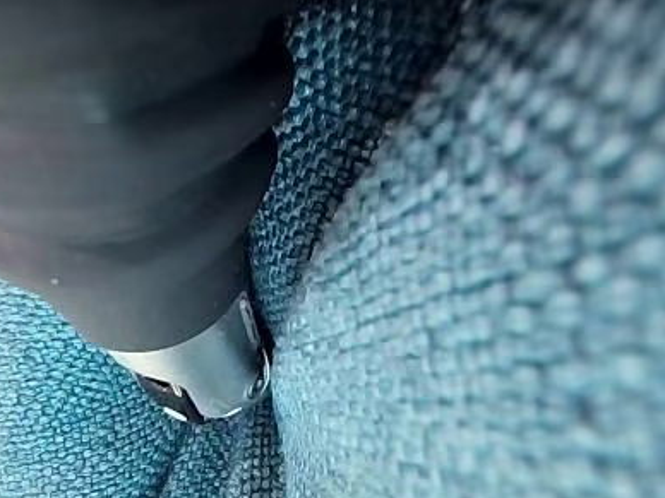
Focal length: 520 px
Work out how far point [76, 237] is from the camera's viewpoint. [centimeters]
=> Roughly 6.1cm.
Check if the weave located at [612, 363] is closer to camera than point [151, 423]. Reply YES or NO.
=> YES.
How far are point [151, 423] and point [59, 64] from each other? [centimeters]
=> Roughly 6.8cm.
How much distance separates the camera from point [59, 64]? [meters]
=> Roughly 0.048m.
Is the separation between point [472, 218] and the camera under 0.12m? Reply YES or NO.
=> YES.
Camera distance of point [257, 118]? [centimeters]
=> Roughly 6.2cm.
